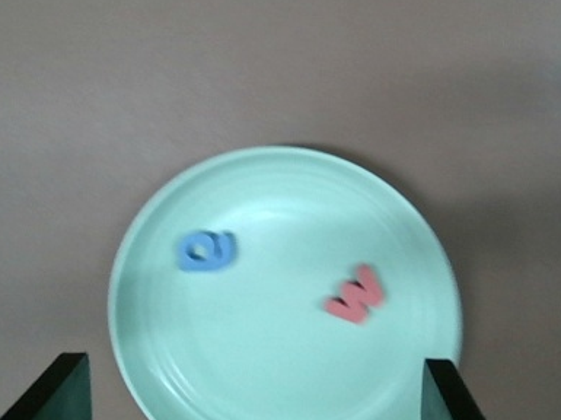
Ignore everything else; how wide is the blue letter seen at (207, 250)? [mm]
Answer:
It's about 24 millimetres across.
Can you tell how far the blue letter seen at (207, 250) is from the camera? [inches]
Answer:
13.3 inches.
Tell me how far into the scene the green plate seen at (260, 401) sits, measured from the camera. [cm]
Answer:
Depth: 34.7 centimetres.
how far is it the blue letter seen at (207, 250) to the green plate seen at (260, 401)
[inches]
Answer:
About 3.9 inches, straight-line.
